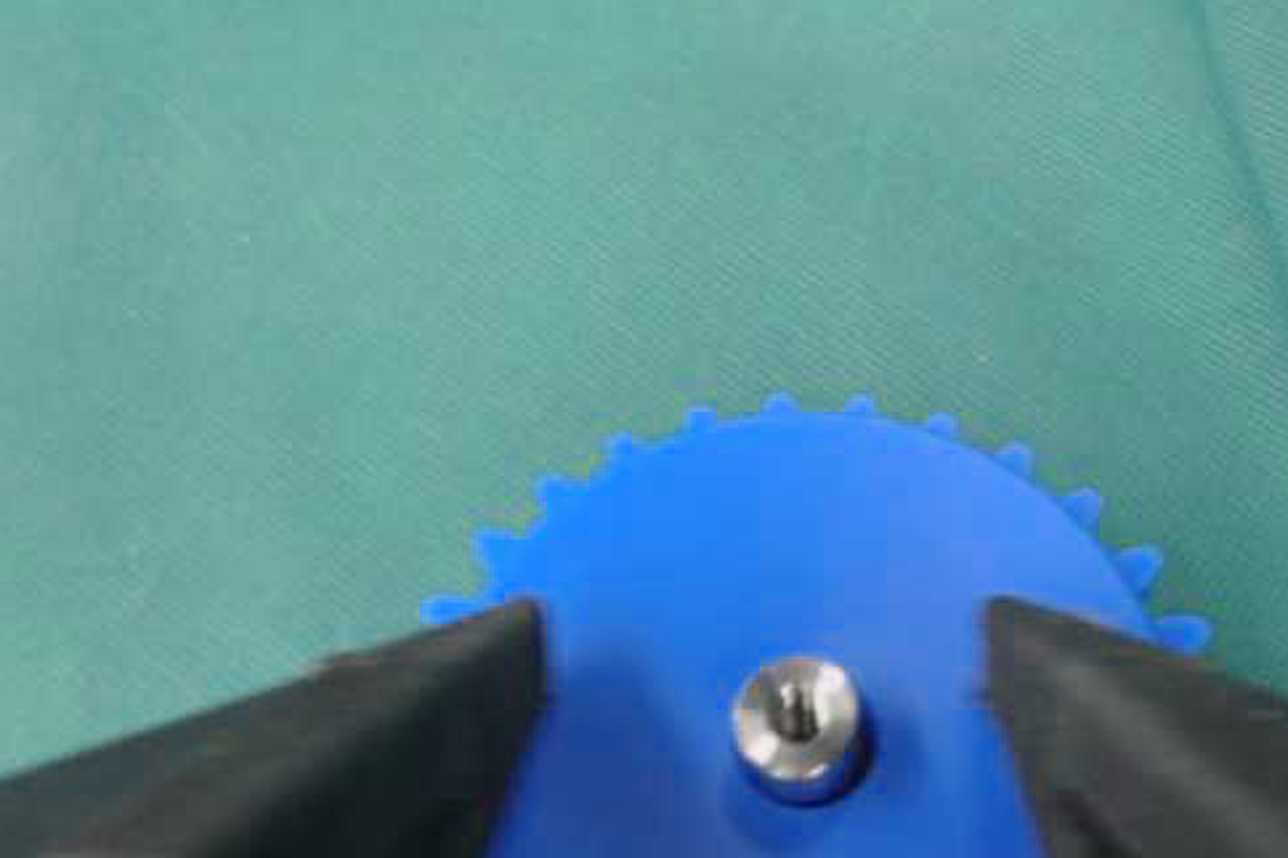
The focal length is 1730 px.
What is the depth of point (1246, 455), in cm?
20.6
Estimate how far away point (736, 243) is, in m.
0.22
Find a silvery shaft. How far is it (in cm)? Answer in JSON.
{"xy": [798, 729], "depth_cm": 15.0}
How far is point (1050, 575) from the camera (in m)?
0.16
